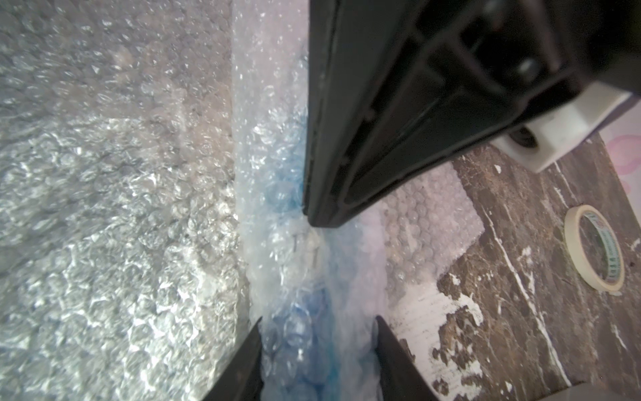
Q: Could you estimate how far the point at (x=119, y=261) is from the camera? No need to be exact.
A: The point at (x=119, y=261) sits about 0.12 meters away.
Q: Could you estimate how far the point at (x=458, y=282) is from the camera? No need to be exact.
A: The point at (x=458, y=282) sits about 0.19 meters away.
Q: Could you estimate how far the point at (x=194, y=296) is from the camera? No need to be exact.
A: The point at (x=194, y=296) sits about 0.12 meters away.
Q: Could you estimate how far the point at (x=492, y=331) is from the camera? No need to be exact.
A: The point at (x=492, y=331) sits about 0.19 meters away.
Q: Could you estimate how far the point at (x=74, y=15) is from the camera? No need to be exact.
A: The point at (x=74, y=15) sits about 0.14 meters away.
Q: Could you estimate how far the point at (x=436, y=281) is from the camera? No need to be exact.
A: The point at (x=436, y=281) sits about 0.18 meters away.
